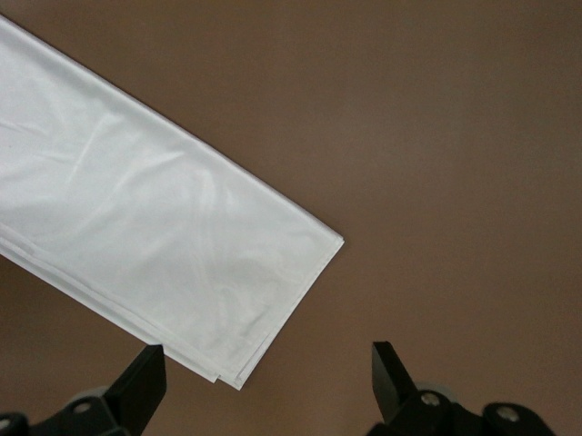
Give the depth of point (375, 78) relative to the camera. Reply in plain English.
568 mm from the camera.

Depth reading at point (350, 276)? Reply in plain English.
I'd estimate 610 mm.

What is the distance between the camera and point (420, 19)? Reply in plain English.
555 mm or so.

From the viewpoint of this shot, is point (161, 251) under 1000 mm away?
yes

